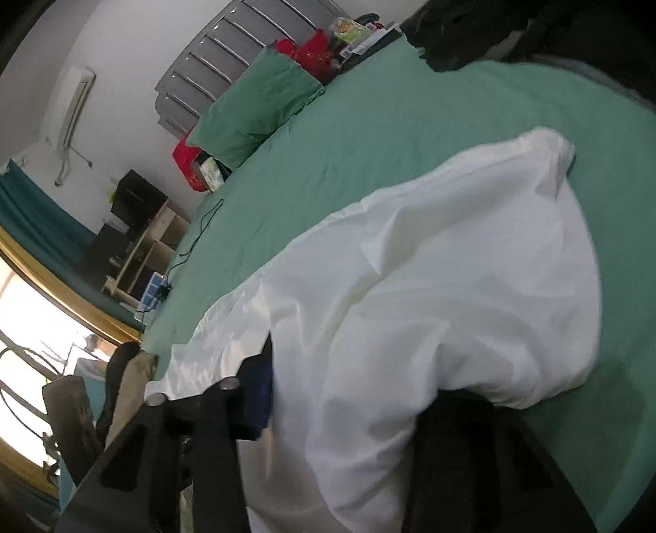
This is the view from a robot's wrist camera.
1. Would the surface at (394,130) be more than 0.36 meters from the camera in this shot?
no
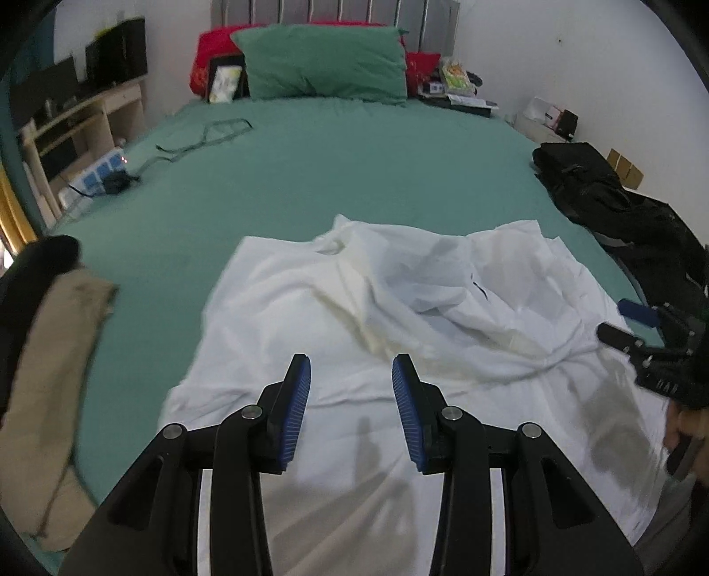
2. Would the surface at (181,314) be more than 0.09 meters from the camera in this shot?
yes
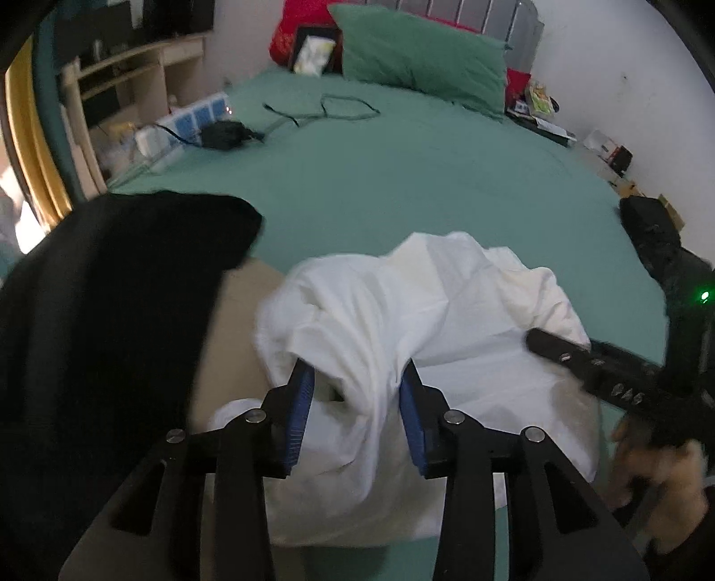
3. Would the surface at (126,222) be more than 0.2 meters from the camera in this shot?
no
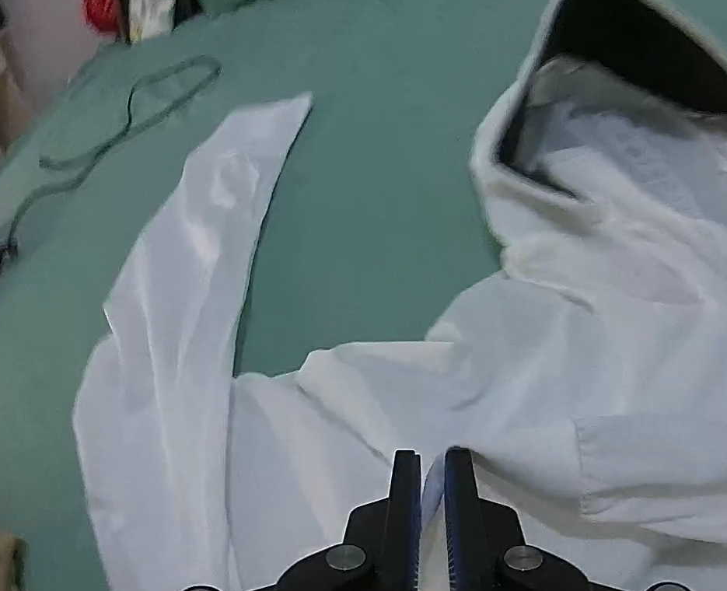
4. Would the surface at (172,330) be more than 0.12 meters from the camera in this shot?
yes
